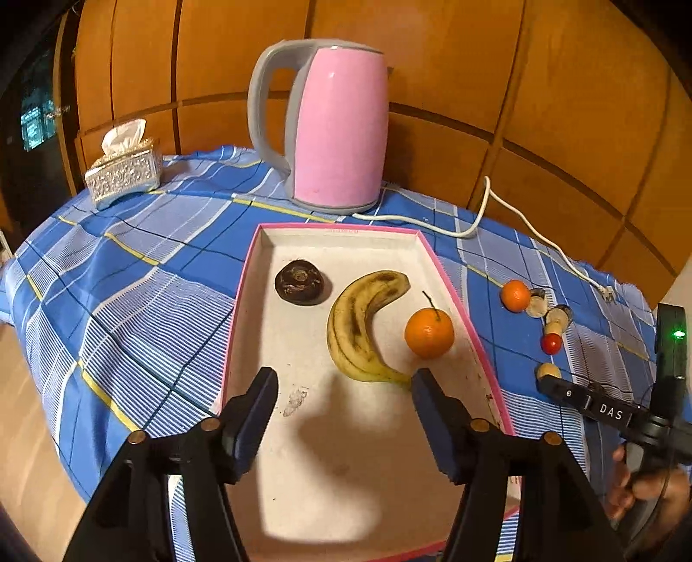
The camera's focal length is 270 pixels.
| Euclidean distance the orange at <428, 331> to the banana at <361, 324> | 5.1 centimeters |
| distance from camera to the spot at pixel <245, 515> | 11.3 centimeters |
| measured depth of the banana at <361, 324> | 19.8 centimeters |
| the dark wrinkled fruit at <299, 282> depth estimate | 22.3 centimeters |
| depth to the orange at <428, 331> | 19.4 centimeters |
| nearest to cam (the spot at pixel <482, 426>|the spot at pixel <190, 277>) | the spot at pixel <482, 426> |
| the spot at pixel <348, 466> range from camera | 14.7 centimeters |
